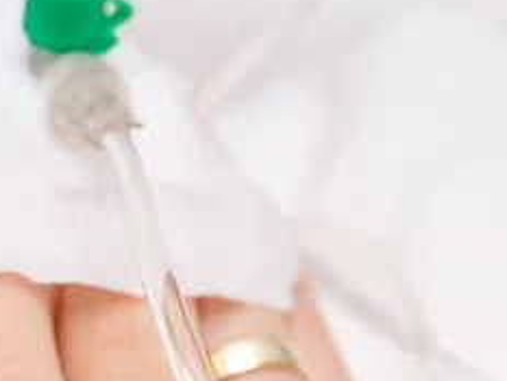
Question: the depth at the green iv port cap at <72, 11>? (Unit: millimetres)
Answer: around 290 mm

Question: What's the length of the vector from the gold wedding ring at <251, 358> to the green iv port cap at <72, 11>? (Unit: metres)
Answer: around 0.057 m

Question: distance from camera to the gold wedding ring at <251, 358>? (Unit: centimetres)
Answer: around 29.1 cm

